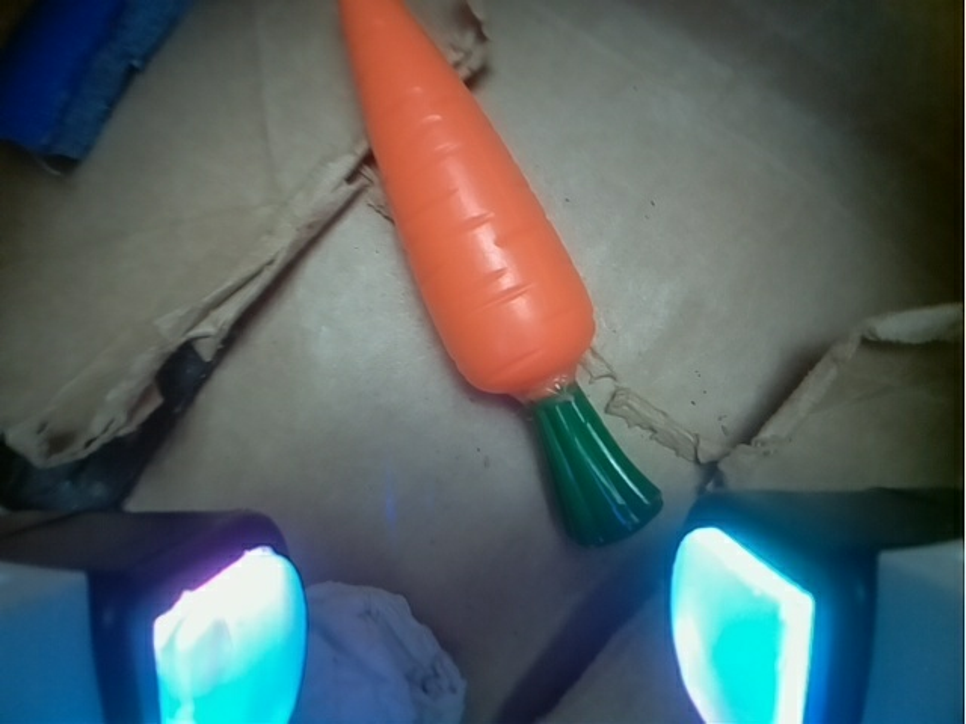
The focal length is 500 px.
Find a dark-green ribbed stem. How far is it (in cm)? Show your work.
Location: (598, 469)
Opposite edges: (531, 405), (630, 534)
Span in the image = √((630 - 531)² + (534 - 405)²) = 163 px
Real span ≈ 3.0 cm
Distance from the camera = focal length × real span / span in the image = 500 × 3.0 / 163 = 9.2 cm
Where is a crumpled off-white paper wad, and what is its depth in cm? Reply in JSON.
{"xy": [385, 658], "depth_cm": 8.6}
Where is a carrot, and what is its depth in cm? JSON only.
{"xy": [474, 227], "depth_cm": 9.1}
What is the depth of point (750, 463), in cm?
10.2
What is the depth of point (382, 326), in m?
0.11
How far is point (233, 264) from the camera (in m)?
0.11
